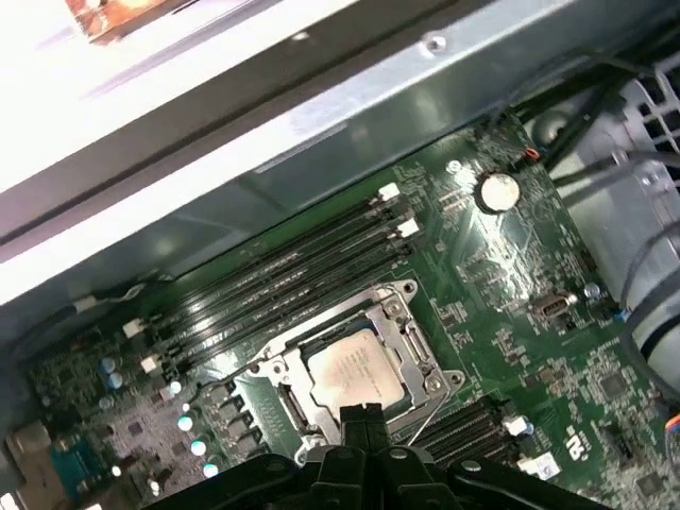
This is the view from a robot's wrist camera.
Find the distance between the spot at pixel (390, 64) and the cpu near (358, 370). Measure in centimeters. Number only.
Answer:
17.1
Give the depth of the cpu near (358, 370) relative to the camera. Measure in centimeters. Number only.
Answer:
22.0
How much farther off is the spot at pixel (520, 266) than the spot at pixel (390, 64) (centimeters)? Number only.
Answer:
15.0
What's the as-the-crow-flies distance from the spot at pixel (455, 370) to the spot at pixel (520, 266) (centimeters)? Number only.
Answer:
6.7
